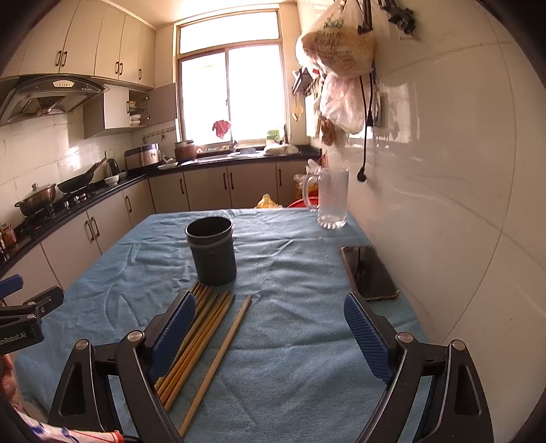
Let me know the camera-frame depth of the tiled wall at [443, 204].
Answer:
It's roughly 31.4 centimetres from the lens.
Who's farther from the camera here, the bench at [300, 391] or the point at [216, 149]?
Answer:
That's the point at [216, 149].
